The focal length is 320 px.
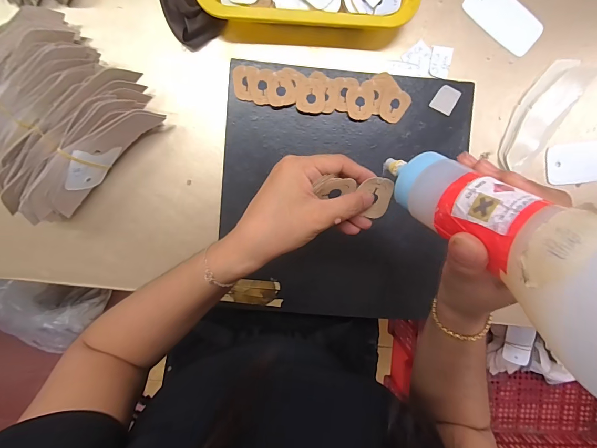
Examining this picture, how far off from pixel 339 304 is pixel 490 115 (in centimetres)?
31.4

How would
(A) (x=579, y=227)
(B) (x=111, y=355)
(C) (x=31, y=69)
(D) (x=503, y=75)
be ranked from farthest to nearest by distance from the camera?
(D) (x=503, y=75) → (C) (x=31, y=69) → (B) (x=111, y=355) → (A) (x=579, y=227)

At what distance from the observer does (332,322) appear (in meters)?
0.431

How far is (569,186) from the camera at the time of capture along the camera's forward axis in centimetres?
42.1

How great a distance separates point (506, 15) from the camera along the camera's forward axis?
40.0 centimetres

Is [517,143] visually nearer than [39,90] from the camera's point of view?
No

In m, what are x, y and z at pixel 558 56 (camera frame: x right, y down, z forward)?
(0.333, -0.215, 0.405)

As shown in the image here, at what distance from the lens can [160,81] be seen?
399 mm

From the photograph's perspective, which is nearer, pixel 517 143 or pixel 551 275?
pixel 551 275

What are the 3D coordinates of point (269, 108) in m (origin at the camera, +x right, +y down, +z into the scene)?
(-0.035, -0.140, 0.383)

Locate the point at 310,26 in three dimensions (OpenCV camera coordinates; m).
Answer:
(0.015, -0.246, 0.393)

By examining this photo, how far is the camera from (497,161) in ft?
1.351

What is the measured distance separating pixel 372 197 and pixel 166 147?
279 mm

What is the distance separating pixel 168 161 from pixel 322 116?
0.203 metres

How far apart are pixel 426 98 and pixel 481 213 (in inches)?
10.66

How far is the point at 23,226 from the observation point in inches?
15.77

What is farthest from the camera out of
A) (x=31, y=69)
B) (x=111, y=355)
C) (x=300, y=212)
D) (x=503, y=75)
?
(x=503, y=75)

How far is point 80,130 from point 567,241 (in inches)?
16.38

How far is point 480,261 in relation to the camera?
170mm

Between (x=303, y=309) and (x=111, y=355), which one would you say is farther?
(x=303, y=309)

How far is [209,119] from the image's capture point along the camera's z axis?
15.90 inches

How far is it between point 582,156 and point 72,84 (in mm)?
622

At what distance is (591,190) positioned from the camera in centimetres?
42.1
